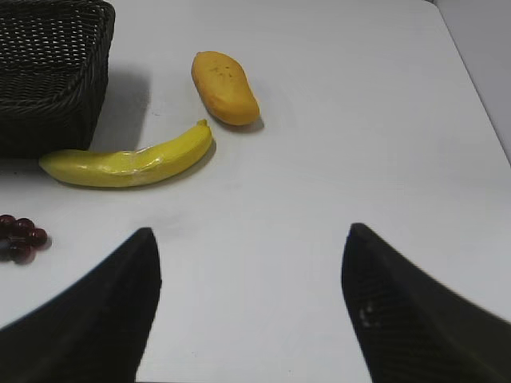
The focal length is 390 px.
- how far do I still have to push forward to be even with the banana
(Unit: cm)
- 26.5cm.
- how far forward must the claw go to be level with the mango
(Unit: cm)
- 34.3cm.
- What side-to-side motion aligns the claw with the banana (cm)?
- Left 11.9cm.
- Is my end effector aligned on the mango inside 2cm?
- No.
